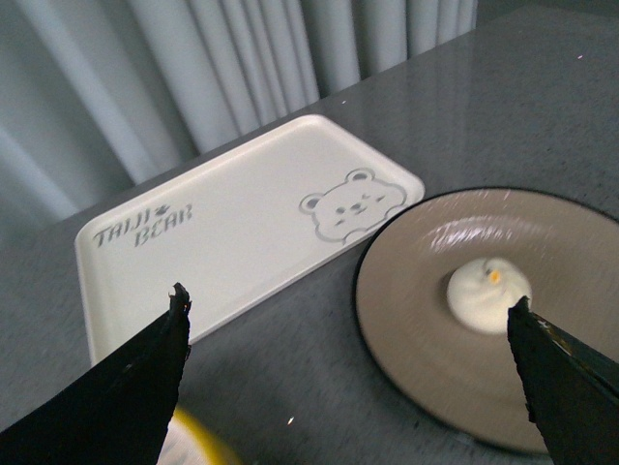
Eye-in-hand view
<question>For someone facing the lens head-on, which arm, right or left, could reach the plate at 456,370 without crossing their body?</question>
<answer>left</answer>
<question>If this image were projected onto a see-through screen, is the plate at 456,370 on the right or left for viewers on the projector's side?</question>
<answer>right</answer>
